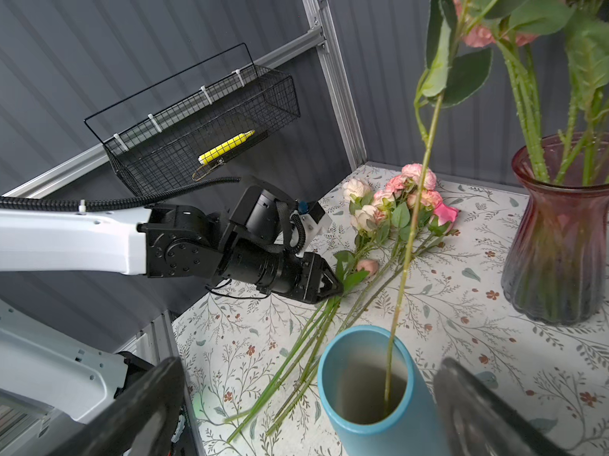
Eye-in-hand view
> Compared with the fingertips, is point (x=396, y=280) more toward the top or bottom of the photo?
Top.
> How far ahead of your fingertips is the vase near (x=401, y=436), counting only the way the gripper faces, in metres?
0.030 m.
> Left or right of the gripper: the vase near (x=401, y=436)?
Right.
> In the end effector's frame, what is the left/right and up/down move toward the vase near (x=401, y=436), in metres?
0.057 m to the right and 0.098 m down.
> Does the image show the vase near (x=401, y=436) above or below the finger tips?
Below.
